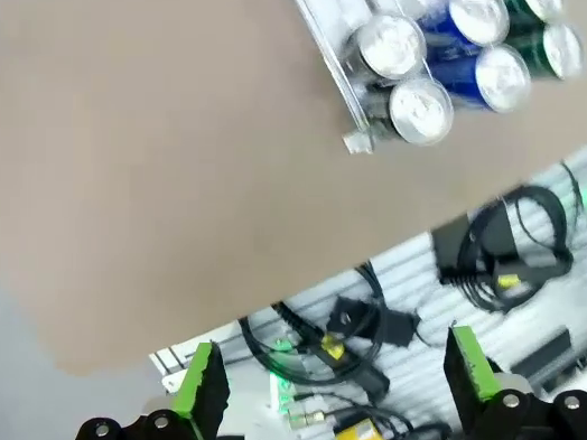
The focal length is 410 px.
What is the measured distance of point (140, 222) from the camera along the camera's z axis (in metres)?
0.44

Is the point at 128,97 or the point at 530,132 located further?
the point at 530,132

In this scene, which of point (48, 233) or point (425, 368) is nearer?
point (48, 233)

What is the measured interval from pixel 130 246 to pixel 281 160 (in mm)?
201

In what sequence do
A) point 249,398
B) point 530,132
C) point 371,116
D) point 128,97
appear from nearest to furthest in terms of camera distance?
1. point 371,116
2. point 128,97
3. point 530,132
4. point 249,398

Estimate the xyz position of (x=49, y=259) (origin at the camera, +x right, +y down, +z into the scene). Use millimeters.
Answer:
(-306, 49, 446)

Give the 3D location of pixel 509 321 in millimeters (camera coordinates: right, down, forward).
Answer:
(402, 191, 669)

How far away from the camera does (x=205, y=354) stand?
13.1cm

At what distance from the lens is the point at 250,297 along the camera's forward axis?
18.54 inches

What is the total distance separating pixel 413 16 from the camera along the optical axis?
1.256 ft

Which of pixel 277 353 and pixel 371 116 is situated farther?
pixel 277 353

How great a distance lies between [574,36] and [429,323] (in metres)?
0.52

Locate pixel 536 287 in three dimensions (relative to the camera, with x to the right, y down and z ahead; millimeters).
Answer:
(438, 122, 639)

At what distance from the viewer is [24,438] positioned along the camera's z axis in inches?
65.32

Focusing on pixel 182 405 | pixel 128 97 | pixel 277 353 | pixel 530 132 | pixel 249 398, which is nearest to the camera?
pixel 182 405

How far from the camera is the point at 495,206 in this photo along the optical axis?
1.956 feet

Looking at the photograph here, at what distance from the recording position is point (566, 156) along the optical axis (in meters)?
0.44

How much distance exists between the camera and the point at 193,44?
0.39 metres

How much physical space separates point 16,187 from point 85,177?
4.12 inches

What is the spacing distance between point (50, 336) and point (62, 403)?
151.4cm

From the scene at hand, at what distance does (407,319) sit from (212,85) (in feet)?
1.56

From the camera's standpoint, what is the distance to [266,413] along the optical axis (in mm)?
560
